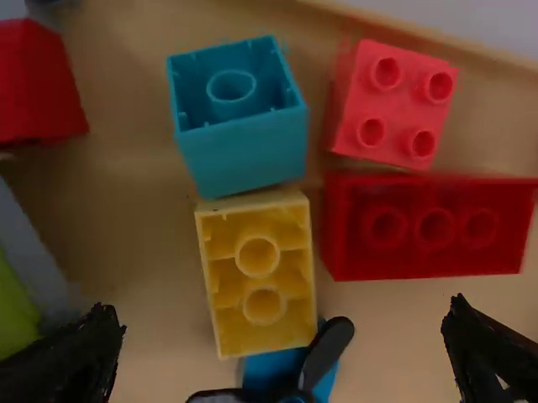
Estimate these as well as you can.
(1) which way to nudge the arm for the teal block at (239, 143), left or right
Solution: Going by the photo, left.
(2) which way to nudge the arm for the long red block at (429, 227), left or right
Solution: Going by the photo, right.
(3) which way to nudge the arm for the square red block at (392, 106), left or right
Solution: Going by the photo, right.
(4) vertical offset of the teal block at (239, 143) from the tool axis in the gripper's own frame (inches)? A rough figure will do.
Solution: It's 2in up in the gripper's frame.
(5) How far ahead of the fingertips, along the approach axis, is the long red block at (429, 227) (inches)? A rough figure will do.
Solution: Close to 1in.
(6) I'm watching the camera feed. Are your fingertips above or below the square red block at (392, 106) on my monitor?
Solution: The fingertips appear below the square red block at (392, 106) in the 2D image.
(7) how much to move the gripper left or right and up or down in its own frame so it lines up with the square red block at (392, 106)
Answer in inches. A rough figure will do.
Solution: Shift 1in right and 2in up.
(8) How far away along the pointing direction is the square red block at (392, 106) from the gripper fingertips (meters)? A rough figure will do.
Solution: About 0.03m.
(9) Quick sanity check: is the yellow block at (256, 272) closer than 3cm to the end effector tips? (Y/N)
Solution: Y
